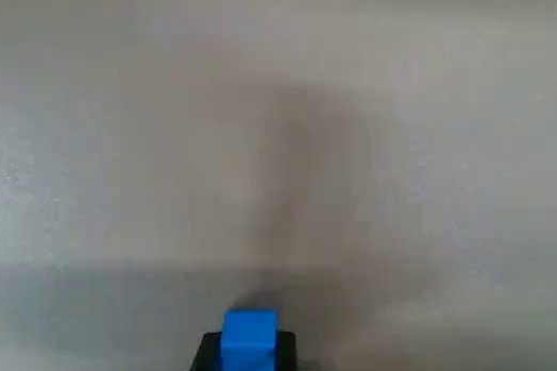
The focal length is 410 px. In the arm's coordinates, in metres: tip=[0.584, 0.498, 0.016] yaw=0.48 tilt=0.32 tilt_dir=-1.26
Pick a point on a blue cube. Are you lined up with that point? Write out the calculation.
Blue cube: at (249, 346)
Going straight down, the gripper lands at: (252, 350)
Offset right in the picture ≈ 0.001 m
Offset up in the picture ≈ 0.015 m
Picture right, in the arm's axes = (cos(yaw), sin(yaw)) = (cos(0.48), sin(0.48)) = (0.887, 0.462)
Picture up, in the arm's axes = (-sin(yaw), cos(yaw)) = (-0.462, 0.887)
Move = offset right × picture right + offset up × picture up = 0.001 × (0.887, 0.462) + 0.015 × (-0.462, 0.887) = (-0.006, 0.014) m
Goal = tip + move = (0.584, 0.498) + (-0.006, 0.014) = (0.578, 0.512) m
Length of the move = √((-0.006)² + 0.014²) = 0.015 m
Lined up (within 0.02 m)? 0.015 < 0.02, so yes
